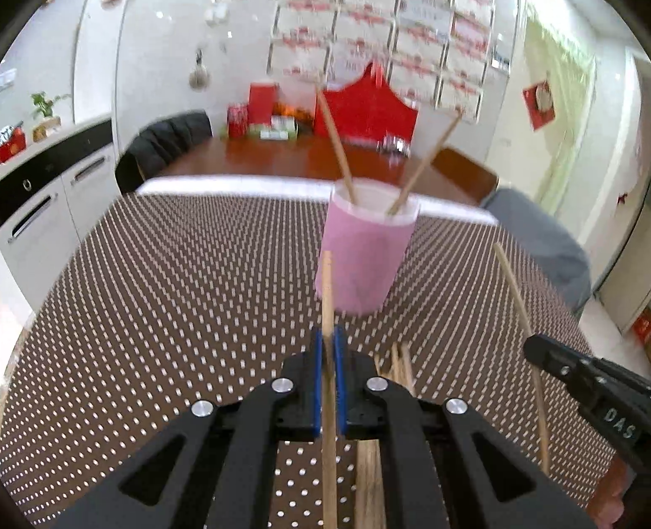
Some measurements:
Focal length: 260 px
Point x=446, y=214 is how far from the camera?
approx. 49.0 centimeters
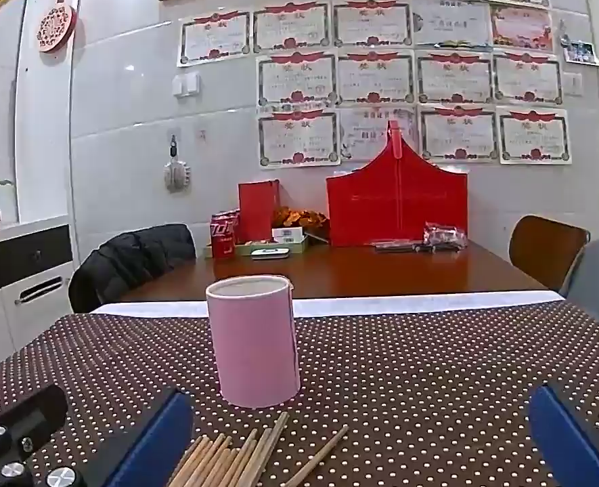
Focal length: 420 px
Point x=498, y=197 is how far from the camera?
approx. 130.5 centimeters
